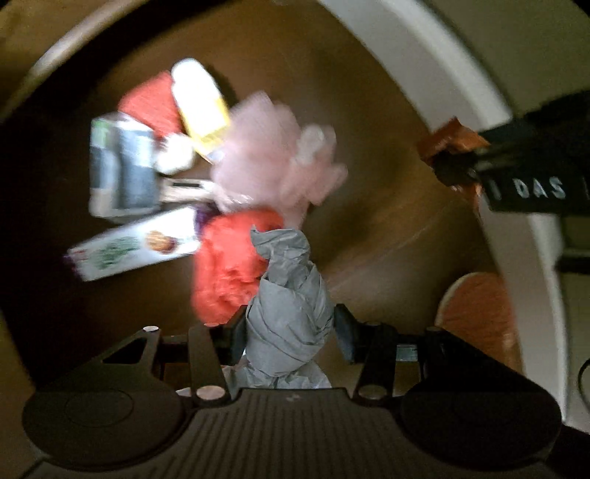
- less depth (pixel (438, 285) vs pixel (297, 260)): Pixel (297, 260).
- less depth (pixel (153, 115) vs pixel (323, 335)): Pixel (323, 335).
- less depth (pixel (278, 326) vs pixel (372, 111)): Pixel (278, 326).
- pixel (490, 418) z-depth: 41 millimeters.
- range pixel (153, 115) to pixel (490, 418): 337 millimeters.
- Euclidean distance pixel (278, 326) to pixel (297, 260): 33 millimeters.
